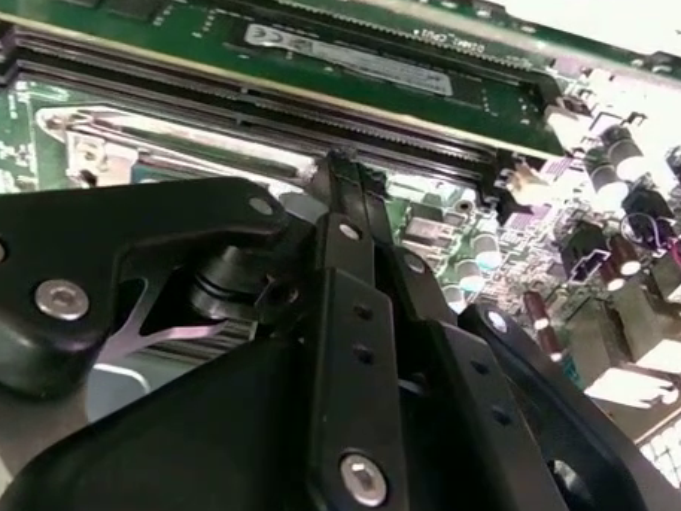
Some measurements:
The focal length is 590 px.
How much farther into the scene does the spot at (215, 282) lie than the spot at (106, 452)?
Answer: 0.046 metres
Tell me which of the spot at (8, 468) and the spot at (111, 84) is more distant from the lens.
Answer: the spot at (111, 84)
Next: the spot at (540, 288) or the spot at (181, 411), which is closer to the camera?
Answer: the spot at (181, 411)
How far from the camera would you say the spot at (358, 477) is?
Answer: 0.064 metres
Determine the distance from the spot at (540, 288) to the spot at (215, 282).
Answer: 0.139 metres
Distance between the spot at (111, 84) and the spot at (181, 411) please
Answer: 0.113 metres
